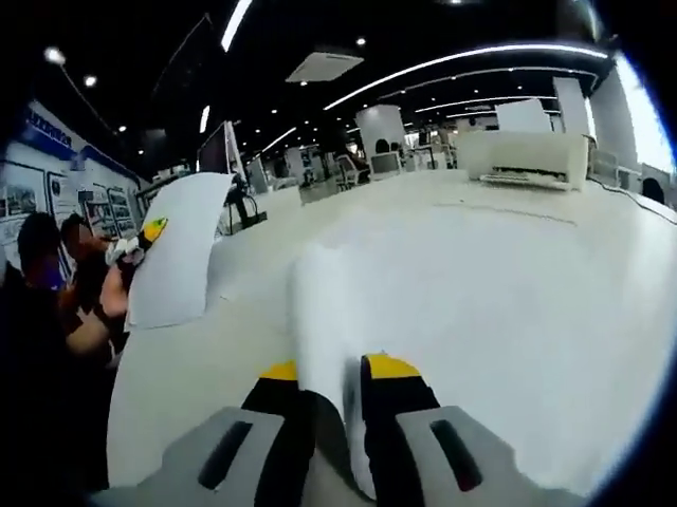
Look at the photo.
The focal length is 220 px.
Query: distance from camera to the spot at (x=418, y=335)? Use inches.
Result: 5.2
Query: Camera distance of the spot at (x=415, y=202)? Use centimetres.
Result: 44.0
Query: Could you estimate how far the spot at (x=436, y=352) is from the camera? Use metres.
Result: 0.114
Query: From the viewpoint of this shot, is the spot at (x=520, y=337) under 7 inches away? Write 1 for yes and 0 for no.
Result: 1
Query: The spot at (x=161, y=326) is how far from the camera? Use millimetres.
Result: 210
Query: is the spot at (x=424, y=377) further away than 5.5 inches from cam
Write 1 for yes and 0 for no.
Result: 0
